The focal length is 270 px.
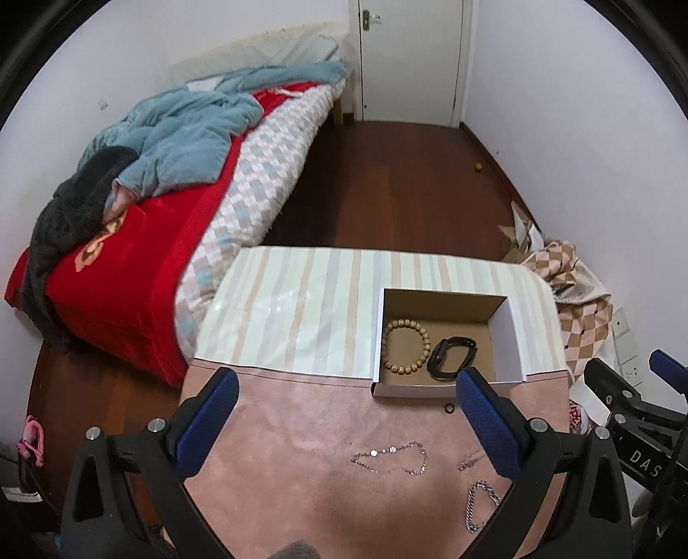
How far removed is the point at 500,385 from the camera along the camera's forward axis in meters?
0.253

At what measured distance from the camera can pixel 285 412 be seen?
0.307 meters

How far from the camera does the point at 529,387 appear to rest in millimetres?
300

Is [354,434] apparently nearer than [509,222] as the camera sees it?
Yes

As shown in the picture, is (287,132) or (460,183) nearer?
(287,132)

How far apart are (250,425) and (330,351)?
0.150m

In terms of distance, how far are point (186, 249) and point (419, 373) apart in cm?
43.8

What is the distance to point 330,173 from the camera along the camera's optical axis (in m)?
1.425

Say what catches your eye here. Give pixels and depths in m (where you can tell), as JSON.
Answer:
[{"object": "black band", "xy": [451, 356]}, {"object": "striped cloth", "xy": [301, 301], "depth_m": 0.401}, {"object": "thin chain", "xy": [389, 457]}, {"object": "door", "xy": [408, 56]}, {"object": "open cardboard box", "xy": [503, 344], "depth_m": 0.307}, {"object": "wooden bead bracelet", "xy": [405, 346]}]

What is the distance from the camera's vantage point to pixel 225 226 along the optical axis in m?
0.482

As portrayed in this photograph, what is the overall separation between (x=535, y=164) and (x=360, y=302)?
4.214 feet

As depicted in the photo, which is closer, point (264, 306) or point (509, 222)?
point (264, 306)

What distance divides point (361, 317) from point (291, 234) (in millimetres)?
853

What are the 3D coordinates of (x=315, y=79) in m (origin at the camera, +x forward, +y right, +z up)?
(1.206, -0.186, 1.280)

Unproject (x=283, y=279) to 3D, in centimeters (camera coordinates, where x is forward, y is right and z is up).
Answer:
(42.7, -10.4, 2.0)

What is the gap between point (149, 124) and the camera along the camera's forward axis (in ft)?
2.148

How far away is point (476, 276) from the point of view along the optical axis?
16.32 inches

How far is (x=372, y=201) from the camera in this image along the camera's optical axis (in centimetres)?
125.5
